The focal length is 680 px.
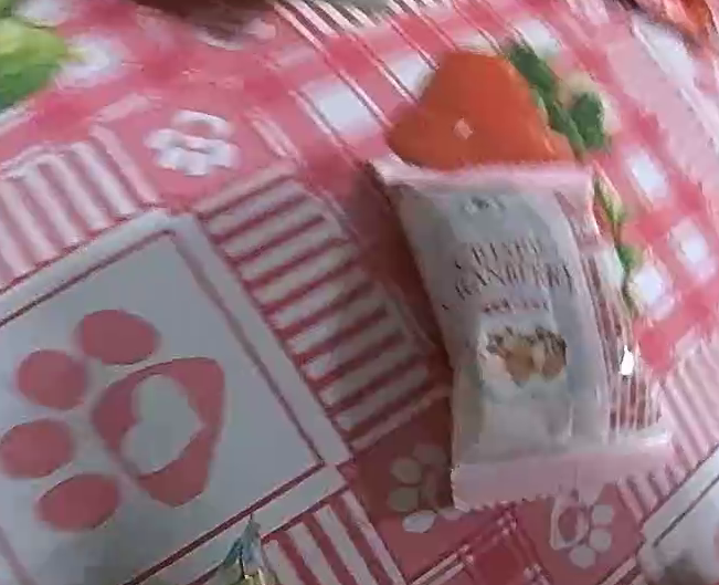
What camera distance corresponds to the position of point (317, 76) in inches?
7.00

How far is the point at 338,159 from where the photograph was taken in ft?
0.555

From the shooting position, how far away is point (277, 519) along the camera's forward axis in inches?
5.26

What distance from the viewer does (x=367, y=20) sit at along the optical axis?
192 millimetres

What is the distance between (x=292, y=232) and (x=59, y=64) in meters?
0.076

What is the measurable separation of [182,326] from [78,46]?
0.085 meters

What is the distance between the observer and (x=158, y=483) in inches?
5.09

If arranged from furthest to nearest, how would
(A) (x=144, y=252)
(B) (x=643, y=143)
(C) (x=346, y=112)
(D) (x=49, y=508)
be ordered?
(B) (x=643, y=143) → (C) (x=346, y=112) → (A) (x=144, y=252) → (D) (x=49, y=508)

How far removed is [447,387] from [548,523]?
1.58 inches

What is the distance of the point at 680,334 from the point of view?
0.184 m

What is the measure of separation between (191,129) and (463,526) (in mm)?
112

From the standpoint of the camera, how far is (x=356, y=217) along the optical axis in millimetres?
164

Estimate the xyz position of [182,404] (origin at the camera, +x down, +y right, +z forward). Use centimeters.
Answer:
(2.3, -3.7, 13.7)

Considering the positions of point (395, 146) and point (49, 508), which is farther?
point (395, 146)

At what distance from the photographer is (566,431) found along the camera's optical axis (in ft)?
0.466

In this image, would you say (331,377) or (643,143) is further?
(643,143)

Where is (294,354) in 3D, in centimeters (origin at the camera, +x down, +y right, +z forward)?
(1.4, -1.4, 14.7)

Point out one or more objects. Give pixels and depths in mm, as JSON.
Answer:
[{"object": "tablecloth", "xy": [112, 311], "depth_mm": 140}]
